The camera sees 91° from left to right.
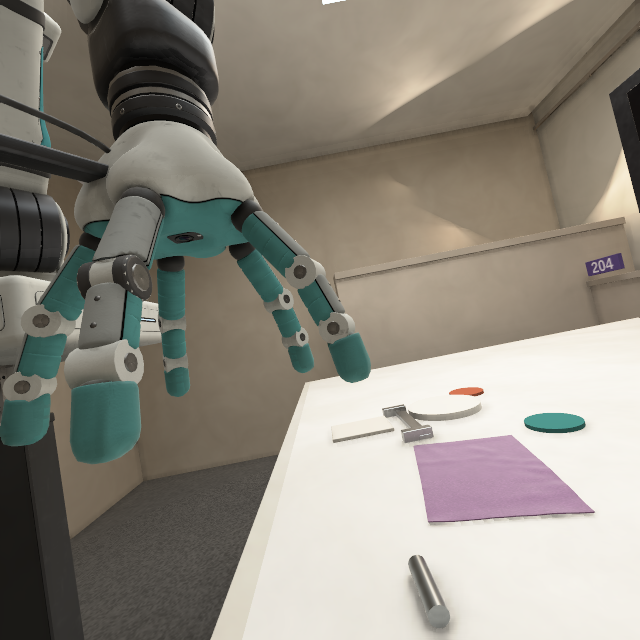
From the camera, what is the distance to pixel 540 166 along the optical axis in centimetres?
296.4

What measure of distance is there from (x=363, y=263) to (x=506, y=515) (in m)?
2.707

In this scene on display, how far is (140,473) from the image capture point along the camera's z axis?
2808 mm

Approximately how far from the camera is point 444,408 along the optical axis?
0.691 metres

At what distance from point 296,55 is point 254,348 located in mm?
2153

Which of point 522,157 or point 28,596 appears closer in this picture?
point 28,596

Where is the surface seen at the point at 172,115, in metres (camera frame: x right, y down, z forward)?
(-0.083, -0.115, 0.177)

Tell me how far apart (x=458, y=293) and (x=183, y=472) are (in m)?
2.781

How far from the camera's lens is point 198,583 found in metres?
1.386

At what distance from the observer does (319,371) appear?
2.870 m

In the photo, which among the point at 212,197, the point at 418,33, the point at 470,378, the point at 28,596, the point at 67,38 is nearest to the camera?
the point at 212,197

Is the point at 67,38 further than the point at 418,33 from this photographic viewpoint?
No

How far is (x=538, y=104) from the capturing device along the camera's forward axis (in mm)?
2904

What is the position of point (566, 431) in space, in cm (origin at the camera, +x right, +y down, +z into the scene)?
(38.4, 17.4, 49.0)

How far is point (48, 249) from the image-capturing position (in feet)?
1.474

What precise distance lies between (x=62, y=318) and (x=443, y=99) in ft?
10.389

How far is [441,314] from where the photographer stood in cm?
227.2

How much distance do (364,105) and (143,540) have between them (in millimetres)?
3297

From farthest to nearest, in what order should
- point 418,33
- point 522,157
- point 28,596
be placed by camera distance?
point 522,157 > point 418,33 > point 28,596

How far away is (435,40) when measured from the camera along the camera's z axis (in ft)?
6.476

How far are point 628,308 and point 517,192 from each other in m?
1.461

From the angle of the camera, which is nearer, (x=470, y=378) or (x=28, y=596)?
(x=28, y=596)

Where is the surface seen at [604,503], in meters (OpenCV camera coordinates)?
(0.287, 0.185, 0.317)
